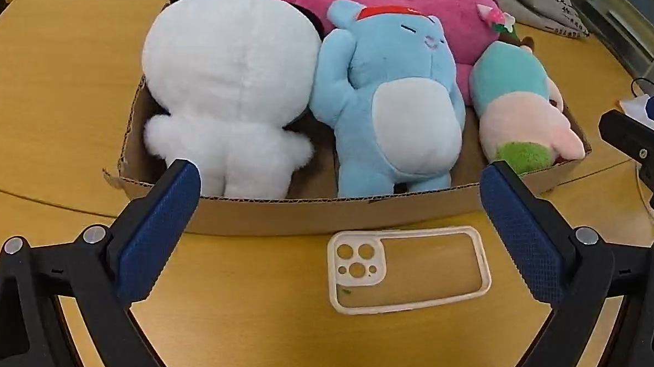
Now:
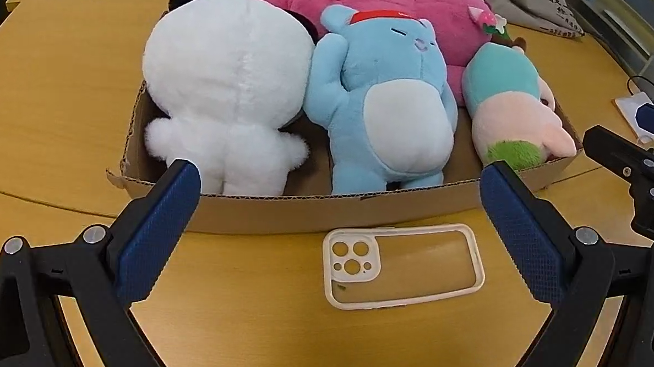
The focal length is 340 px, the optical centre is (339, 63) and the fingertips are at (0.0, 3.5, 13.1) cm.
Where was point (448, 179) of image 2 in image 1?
[457, 182]
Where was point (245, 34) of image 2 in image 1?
[249, 29]
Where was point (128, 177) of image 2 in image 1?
[126, 177]
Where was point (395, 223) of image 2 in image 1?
[401, 226]
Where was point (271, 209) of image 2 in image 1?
[274, 211]
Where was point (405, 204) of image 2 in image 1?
[411, 206]
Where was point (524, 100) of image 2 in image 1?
[532, 100]
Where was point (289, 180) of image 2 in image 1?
[293, 180]
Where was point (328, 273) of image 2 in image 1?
[333, 276]
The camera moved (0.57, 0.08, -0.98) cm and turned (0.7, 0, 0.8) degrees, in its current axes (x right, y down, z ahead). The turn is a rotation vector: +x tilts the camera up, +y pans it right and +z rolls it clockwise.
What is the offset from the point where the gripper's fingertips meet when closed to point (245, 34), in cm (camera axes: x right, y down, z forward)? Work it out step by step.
Same point in image 1: (249, 29)
Lens distortion: small
Without the rotation = (249, 29) rotated by (-0.7, 0, -0.8) degrees = (249, 34)
Disparity in x = 249 - 245 = 4 px, too small to triangulate
Estimated depth: about 24.9 cm
Right of the camera: about -7.1 cm
Down from the camera: about -2.2 cm
Offset = (right, down, depth) - fingertips = (-7.1, -2.2, 24.9) - (0.0, 3.5, 13.1) = (-7.1, -5.7, 11.8) cm
Between the fingers? no
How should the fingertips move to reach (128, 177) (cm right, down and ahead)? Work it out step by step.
Same point in image 1: (126, 177)
Lens distortion: too large to triangulate
Estimated depth: about 19.8 cm
Right of the camera: about -15.0 cm
Down from the camera: about 8.1 cm
Offset = (right, down, depth) - fingertips = (-15.0, 8.1, 19.8) - (0.0, 3.5, 13.1) = (-15.0, 4.6, 6.7) cm
Between the fingers? no
